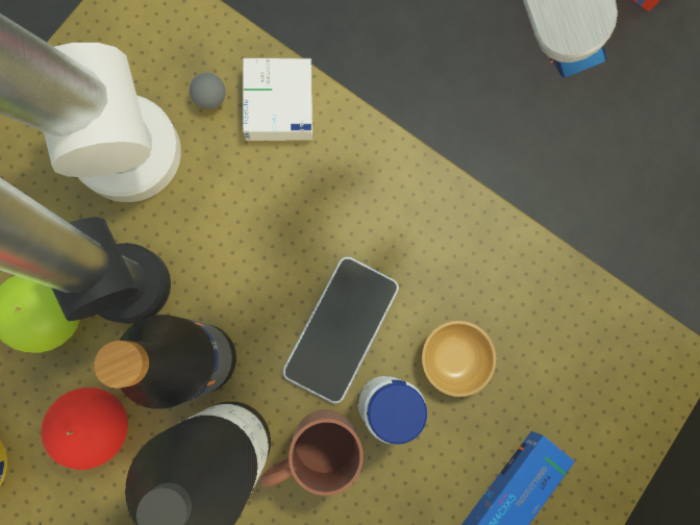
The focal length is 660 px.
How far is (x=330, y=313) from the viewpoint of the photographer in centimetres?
72.8

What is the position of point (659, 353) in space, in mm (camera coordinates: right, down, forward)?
(357, 105, 748)

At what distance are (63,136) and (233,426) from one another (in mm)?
291

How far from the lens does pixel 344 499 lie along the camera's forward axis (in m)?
0.710

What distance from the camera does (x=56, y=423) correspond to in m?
0.638

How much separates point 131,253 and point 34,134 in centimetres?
18.8

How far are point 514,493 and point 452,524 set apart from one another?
81 mm

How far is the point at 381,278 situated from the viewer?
0.736 meters

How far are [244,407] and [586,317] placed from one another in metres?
0.397

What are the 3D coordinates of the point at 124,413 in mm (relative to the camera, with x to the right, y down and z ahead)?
(-229, 153, 676)

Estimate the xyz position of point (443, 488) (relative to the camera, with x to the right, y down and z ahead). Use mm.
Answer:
(102, 247, 716)

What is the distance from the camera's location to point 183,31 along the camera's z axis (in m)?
0.772

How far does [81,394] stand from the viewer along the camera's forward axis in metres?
0.657

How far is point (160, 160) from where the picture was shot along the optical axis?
71.4 cm

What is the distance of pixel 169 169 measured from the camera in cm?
71.9

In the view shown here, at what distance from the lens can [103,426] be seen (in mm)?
645
